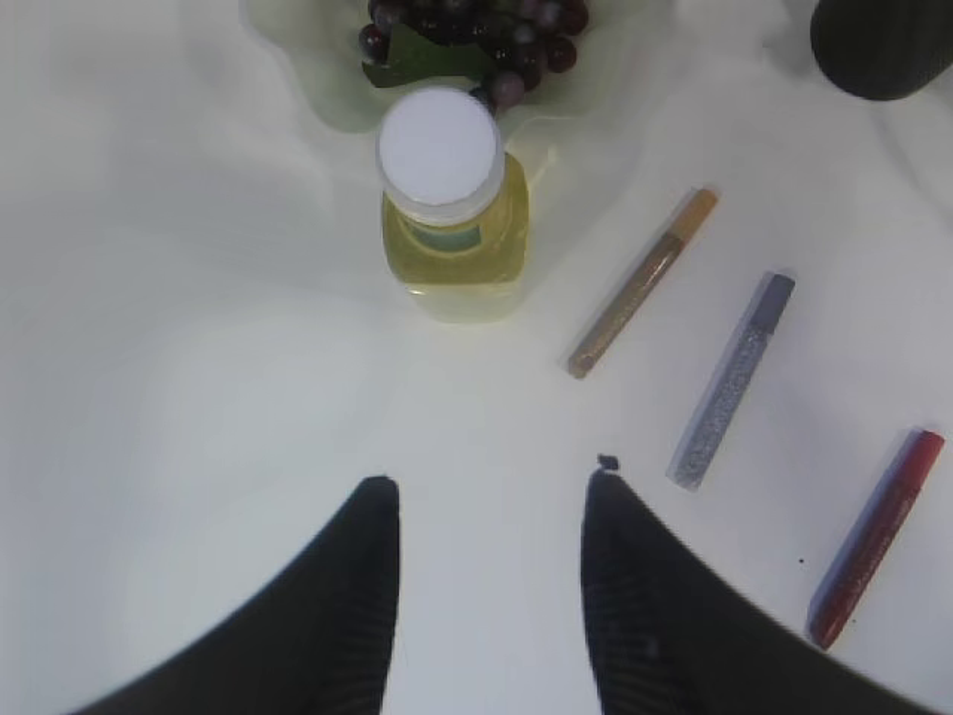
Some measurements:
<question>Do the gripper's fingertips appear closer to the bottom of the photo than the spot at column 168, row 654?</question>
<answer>No</answer>
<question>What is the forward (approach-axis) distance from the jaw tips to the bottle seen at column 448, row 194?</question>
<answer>12.5 centimeters</answer>
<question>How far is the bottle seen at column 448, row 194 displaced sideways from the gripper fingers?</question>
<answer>Left by 1.2 centimeters</answer>
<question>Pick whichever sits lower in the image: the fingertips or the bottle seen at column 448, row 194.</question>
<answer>The fingertips</answer>
